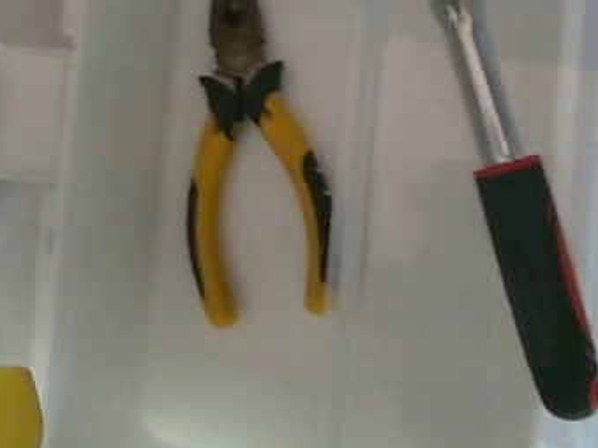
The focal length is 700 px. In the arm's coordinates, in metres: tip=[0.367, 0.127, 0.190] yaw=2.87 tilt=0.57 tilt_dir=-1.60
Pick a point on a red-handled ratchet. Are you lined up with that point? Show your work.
Red-handled ratchet: at (491, 122)
Spot straight below the gripper: (402, 282)
Gap right in the picture ≈ 0.027 m
Gap up in the picture ≈ 0.048 m
Picture right, in the arm's axes = (cos(yaw), sin(yaw)) = (cos(2.87), sin(2.87)) = (-0.963, 0.268)
Picture up, in the arm's axes = (-sin(yaw), cos(yaw)) = (-0.268, -0.963)
Move = gap right * picture right + gap up * picture up = 0.027 * (-0.963, 0.268) + 0.048 * (-0.268, -0.963) = (-0.039, -0.039) m
New position = tip + move = (0.367, 0.127) + (-0.039, -0.039) = (0.328, 0.088) m
Length of the move = sqrt((-0.039)^2 + (-0.039)^2) = 0.055 m
Lined up (within 0.02 m)? 0.055 >= 0.02, so no
